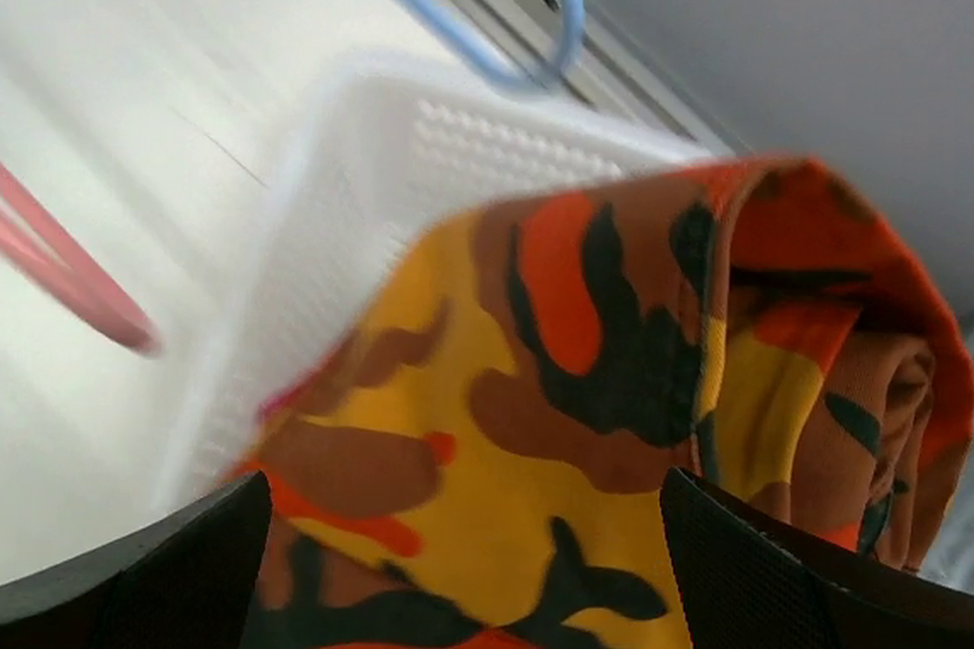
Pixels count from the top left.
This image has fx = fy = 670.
State the distance between the gripper fingertips and the white basket at 432,146. Roughly is fine.
=> 27 cm
